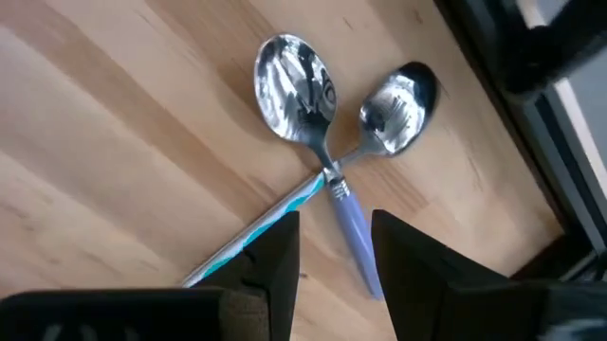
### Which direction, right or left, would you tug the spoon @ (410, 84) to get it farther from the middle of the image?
right

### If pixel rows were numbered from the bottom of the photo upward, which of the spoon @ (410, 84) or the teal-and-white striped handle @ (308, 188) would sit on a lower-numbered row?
the teal-and-white striped handle

